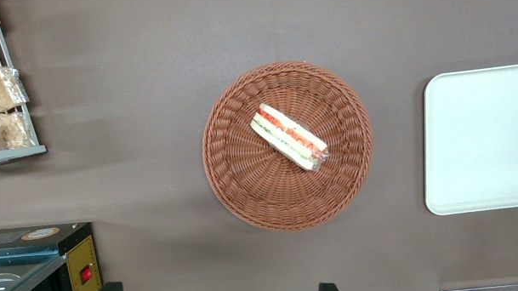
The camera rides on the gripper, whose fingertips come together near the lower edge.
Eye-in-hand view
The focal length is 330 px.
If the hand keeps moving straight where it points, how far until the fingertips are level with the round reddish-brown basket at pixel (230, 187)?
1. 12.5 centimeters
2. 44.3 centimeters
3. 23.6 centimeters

2. 44.3 centimeters

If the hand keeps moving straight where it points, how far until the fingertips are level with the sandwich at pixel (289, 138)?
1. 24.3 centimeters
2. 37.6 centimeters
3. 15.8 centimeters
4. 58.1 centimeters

2. 37.6 centimeters

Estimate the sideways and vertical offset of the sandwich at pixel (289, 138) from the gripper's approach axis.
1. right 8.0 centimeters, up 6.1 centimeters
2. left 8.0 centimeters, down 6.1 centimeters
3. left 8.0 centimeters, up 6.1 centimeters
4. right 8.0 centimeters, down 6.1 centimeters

1. right 8.0 centimeters, up 6.1 centimeters

